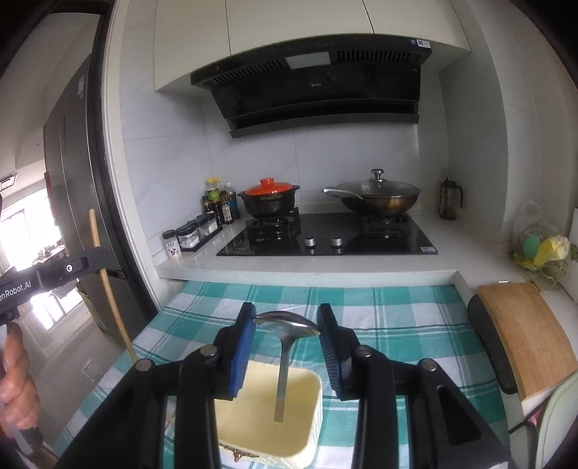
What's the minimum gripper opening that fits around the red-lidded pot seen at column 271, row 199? My estimate is 20.8 centimetres.
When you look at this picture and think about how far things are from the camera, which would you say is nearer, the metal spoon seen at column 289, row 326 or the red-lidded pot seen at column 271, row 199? Looks like the metal spoon.
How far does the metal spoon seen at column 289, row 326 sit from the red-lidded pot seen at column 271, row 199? Somewhere around 72.1 centimetres.
